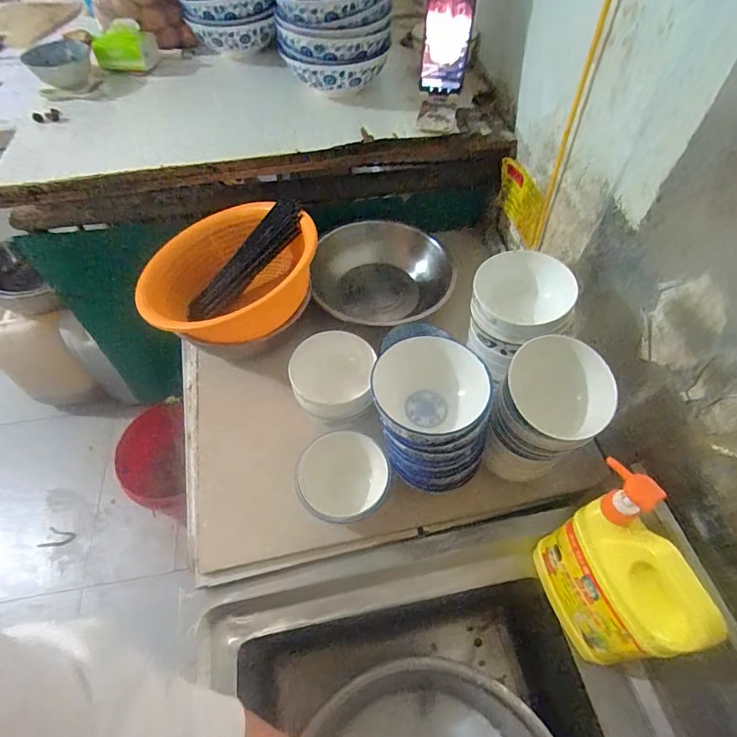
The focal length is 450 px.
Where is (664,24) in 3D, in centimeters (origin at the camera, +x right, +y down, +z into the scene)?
(31.7, -36.9, 47.9)

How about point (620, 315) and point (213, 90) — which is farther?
point (213, 90)

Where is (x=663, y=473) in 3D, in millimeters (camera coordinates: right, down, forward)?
(368, 130, 557)

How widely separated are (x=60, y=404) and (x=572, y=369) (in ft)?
5.514

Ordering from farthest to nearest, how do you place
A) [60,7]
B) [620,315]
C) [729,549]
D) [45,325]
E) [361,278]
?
[60,7] → [45,325] → [361,278] → [620,315] → [729,549]

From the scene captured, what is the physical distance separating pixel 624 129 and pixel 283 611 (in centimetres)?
75.3

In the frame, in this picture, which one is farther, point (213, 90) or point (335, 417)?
point (213, 90)

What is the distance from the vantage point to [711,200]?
455 millimetres

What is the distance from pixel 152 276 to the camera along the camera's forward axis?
2.454 feet

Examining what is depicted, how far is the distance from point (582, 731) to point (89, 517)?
1.403m

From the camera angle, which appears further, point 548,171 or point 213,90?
point 213,90

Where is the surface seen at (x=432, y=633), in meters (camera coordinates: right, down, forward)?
(0.108, 0.446, 0.751)

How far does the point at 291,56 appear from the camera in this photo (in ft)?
2.658

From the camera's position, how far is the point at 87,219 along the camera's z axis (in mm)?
816

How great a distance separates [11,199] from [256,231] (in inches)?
15.97

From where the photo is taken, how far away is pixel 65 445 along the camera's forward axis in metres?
1.549

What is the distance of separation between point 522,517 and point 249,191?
2.359 feet

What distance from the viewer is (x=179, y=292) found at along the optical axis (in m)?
0.758

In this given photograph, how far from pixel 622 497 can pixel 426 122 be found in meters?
0.703

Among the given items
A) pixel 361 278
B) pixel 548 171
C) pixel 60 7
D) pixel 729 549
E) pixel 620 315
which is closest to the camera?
pixel 729 549

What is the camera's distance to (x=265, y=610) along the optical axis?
1.918ft

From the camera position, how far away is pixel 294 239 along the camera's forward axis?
712mm

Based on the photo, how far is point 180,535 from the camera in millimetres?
1332
